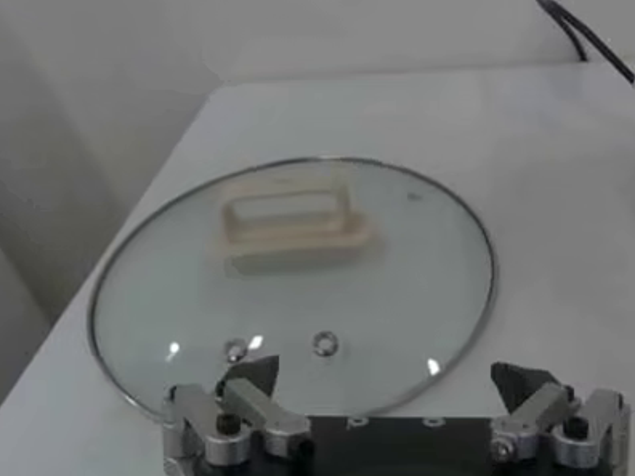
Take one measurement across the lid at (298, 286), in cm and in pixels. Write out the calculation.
True span ~ 27.3 cm
Opposite edges: (96, 290), (495, 284)
Span in pixels = sqrt((495 - 96)**2 + (290 - 284)**2) = 399 px
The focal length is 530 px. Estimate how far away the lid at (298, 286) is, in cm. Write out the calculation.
Distance = focal length * true span / span in pixels = 530 * 27.3 / 399 = 36.3 cm
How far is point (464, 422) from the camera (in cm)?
15.9
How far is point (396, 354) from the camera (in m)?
0.304
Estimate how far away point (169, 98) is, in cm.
66.8
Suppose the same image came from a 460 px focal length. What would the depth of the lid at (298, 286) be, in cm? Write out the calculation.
Distance = focal length * true span / span in pixels = 460 * 27.3 / 399 = 31.5 cm
